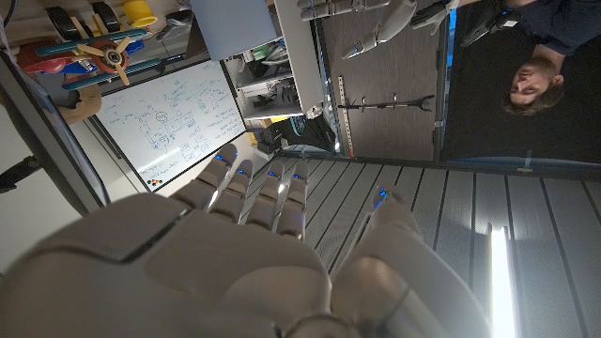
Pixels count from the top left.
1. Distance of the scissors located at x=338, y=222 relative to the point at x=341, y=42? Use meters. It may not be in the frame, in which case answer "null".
null
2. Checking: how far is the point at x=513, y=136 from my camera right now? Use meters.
Its depth is about 1.60m.
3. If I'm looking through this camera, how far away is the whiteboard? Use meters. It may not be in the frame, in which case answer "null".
Its depth is about 1.85m.
